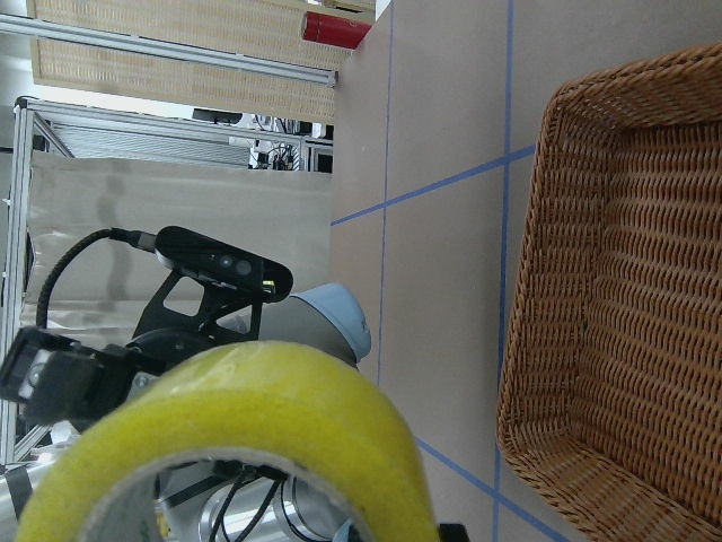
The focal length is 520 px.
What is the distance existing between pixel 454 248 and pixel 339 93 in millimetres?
783

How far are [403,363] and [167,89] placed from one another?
52.80 inches

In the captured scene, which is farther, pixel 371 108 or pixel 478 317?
pixel 371 108

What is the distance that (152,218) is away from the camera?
1.778 m

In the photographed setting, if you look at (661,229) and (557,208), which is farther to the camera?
(557,208)

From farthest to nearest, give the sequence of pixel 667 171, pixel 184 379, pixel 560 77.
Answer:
1. pixel 560 77
2. pixel 667 171
3. pixel 184 379

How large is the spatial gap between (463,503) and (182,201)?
4.794ft

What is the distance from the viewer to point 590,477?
1.420ft

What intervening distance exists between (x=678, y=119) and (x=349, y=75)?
1.008 metres

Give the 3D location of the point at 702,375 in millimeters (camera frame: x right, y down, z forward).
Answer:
(243, 76, 369)

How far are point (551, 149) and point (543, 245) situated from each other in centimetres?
8.5

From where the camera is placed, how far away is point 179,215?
1.807m

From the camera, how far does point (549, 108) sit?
45.0 cm

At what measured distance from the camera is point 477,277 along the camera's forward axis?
0.679 m

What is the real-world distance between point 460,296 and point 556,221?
0.271 m

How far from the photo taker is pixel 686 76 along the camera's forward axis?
1.097 feet

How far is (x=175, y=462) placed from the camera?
10.9 cm

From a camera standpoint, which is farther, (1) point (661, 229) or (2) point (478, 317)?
(2) point (478, 317)

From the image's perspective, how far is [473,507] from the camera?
0.666 m

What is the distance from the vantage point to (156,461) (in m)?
0.108

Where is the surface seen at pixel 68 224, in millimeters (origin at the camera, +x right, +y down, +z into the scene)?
(-955, -147, 1694)

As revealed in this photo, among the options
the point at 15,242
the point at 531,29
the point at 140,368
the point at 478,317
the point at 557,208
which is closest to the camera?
the point at 140,368

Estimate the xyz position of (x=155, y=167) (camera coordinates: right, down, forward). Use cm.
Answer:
(-71.2, -35.0, 179.6)
